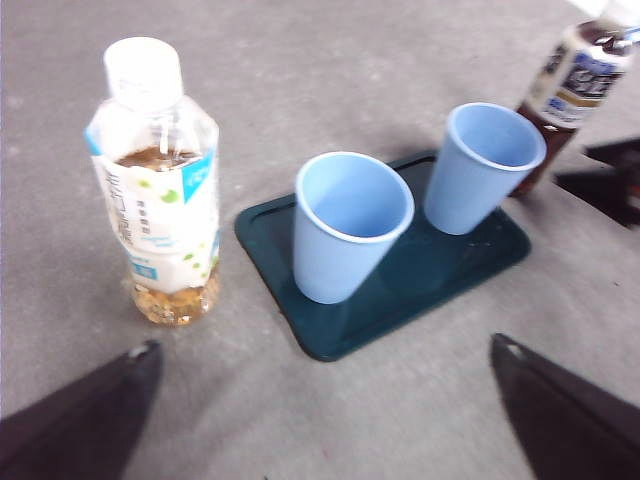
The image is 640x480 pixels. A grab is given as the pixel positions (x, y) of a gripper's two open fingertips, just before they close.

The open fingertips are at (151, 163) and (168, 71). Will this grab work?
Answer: Yes

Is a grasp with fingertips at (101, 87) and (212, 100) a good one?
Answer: Yes

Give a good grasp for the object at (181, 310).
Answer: [[70, 131], [219, 116]]

